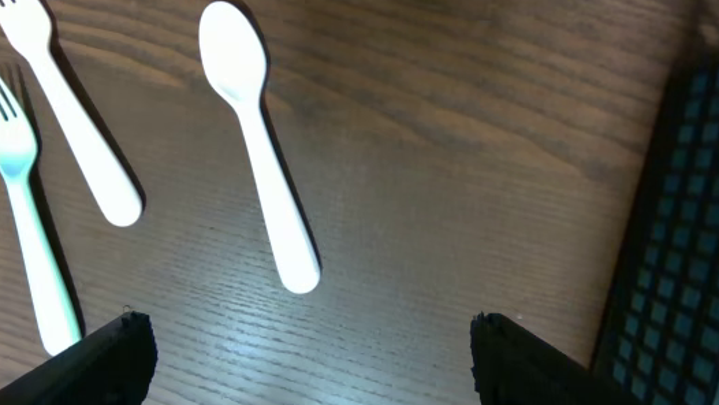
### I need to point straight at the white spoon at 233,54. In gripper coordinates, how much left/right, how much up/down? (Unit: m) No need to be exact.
left by 0.04 / up by 0.03

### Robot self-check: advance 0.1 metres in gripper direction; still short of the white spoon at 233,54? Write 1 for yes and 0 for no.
1

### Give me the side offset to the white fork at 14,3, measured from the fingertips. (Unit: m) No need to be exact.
left by 0.16

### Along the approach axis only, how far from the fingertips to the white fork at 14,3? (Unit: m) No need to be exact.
0.19

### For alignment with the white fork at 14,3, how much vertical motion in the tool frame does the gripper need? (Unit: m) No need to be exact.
up by 0.05

